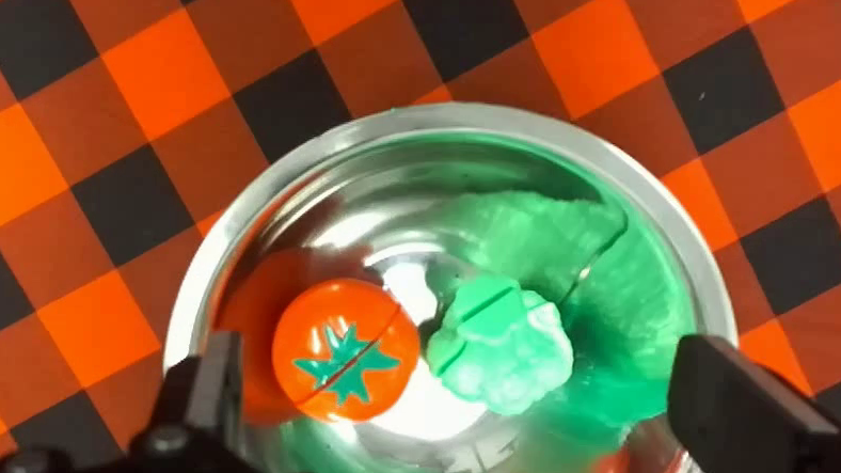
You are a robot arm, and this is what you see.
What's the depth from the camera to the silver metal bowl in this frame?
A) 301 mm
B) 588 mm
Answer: A
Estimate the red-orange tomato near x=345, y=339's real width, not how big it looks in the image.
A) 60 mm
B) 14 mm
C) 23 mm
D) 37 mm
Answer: A
